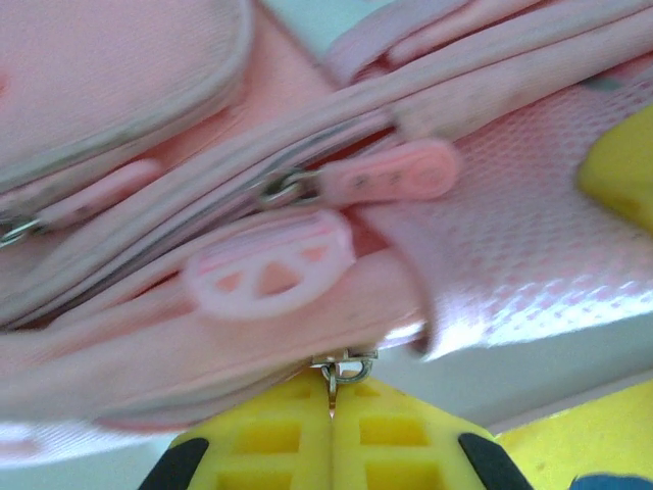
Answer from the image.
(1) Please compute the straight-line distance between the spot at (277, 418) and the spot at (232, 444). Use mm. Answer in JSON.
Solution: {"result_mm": 11}
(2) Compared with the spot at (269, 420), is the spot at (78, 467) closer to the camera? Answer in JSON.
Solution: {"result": false}
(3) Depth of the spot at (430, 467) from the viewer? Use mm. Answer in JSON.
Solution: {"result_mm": 58}
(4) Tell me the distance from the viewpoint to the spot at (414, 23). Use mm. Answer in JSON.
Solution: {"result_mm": 103}
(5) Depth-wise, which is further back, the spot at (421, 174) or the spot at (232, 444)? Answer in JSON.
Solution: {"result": "spot at (421, 174)"}
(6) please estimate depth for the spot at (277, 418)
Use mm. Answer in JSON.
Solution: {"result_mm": 72}
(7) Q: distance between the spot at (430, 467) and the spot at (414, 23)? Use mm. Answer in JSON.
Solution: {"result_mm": 101}
